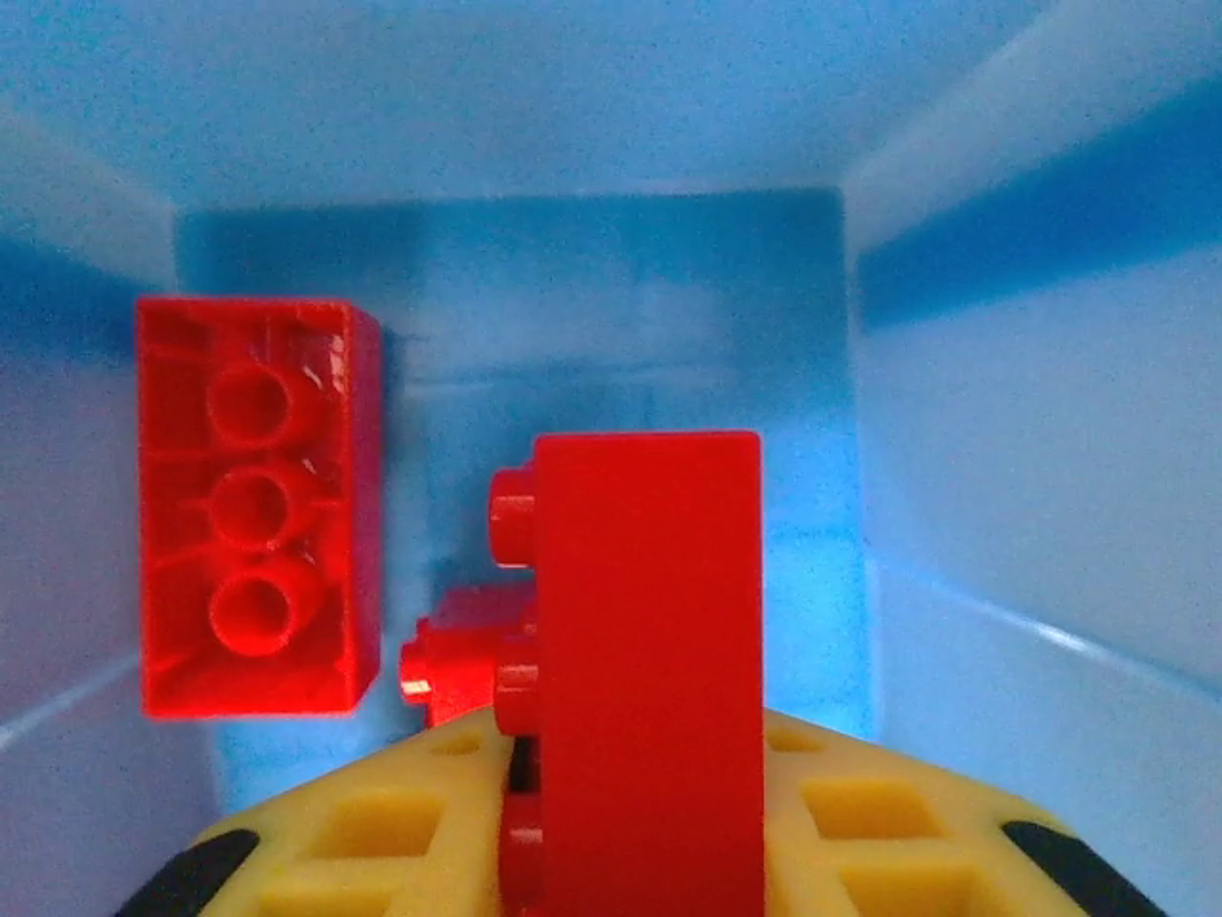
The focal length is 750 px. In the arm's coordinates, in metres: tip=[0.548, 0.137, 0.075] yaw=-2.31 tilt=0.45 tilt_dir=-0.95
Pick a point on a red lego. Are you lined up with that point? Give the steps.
Red lego: at (260, 390)
Spot straight below the gripper: (626, 742)
Offset right in the image ≈ -0.055 m
Offset up in the image ≈ 0.047 m
Image right, in the arm's axes = (cos(yaw), sin(yaw)) = (cos(-2.31), sin(-2.31)) = (-0.674, -0.739)
Image up, in the arm's axes = (-sin(yaw), cos(yaw)) = (0.739, -0.674)
Move = offset right * image right + offset up * image up = -0.055 * (-0.674, -0.739) + 0.047 * (0.739, -0.674) = (0.072, 0.009) m
New position = tip + move = (0.548, 0.137) + (0.072, 0.009) = (0.620, 0.146) m
Length of the move = sqrt(0.072^2 + 0.009^2) = 0.073 m
Lined up (within 0.02 m)? 0.073 >= 0.02, so no
